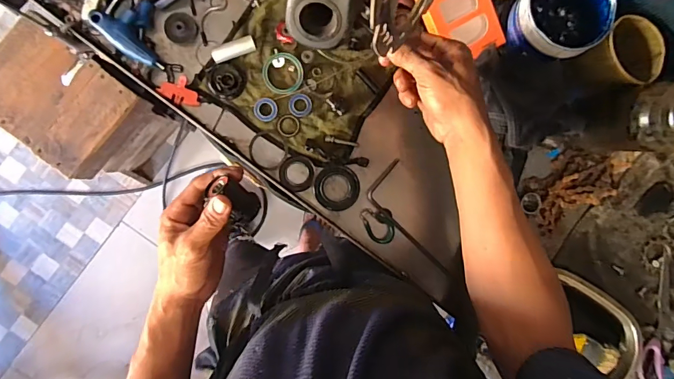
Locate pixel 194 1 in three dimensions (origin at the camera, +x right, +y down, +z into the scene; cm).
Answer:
(-18.2, -24.0, 53.2)

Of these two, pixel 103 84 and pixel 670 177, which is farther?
pixel 103 84

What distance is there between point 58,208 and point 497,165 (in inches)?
55.28

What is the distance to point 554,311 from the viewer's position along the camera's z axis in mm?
395

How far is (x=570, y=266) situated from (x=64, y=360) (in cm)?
152.6

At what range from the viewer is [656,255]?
2.006ft

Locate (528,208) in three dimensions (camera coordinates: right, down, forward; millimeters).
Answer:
(265, 26, 577)

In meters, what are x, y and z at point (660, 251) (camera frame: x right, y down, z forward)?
(0.474, 0.091, 0.611)

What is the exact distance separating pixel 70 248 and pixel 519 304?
1.41 meters

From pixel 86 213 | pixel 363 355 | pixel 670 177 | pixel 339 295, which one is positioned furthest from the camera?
pixel 86 213

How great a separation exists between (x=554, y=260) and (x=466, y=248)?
0.24 m

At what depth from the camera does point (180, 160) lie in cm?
135.1

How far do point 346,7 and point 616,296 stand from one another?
58.4cm

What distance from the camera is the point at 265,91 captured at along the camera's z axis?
0.55 m

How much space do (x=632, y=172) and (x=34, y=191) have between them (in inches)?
61.68

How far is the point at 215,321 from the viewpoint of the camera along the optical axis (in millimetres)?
585

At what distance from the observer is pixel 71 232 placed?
4.450ft

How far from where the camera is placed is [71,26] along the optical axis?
1.652 feet

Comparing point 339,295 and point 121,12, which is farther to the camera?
point 121,12

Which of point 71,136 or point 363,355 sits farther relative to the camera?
point 71,136

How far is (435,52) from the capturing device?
0.45 metres

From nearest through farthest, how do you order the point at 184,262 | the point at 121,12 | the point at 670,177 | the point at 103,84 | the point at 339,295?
1. the point at 184,262
2. the point at 339,295
3. the point at 121,12
4. the point at 670,177
5. the point at 103,84

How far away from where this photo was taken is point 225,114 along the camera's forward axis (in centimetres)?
55.1
